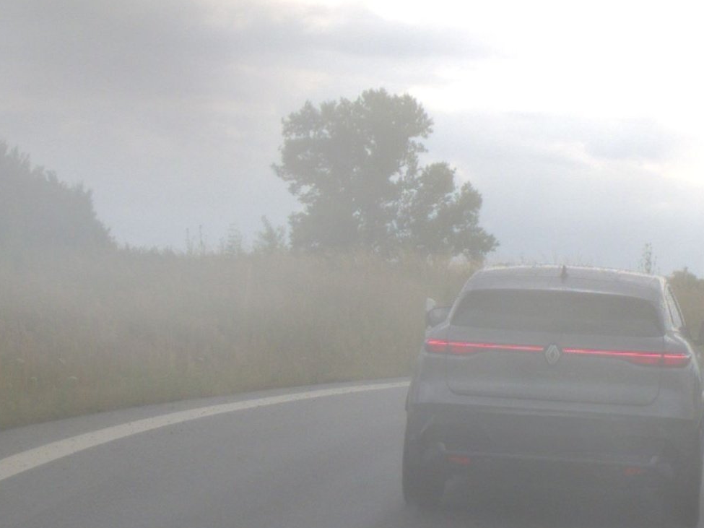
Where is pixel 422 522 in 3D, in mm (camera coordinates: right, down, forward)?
(389, 1408, 13567)

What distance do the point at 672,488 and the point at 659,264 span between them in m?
1.22

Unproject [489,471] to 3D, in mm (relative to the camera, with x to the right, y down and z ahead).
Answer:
(759, 1133, 13599)

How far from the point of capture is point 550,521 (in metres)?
13.5

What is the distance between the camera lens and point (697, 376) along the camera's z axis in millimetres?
13508

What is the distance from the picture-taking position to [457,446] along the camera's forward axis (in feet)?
44.5

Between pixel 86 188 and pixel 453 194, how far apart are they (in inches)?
379

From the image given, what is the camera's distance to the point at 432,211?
13.7 m

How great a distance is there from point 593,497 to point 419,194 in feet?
6.28

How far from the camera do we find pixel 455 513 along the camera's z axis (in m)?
13.6

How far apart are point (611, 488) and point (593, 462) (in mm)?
174

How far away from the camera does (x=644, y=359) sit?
13.5m

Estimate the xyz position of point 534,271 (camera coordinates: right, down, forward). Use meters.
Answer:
(1.00, 0.04, 13.62)

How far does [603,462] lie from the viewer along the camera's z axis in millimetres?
13460

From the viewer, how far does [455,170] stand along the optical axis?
13492 millimetres

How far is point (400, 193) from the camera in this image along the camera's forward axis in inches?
535

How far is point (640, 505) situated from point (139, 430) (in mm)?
6568

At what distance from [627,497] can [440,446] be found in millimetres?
1060
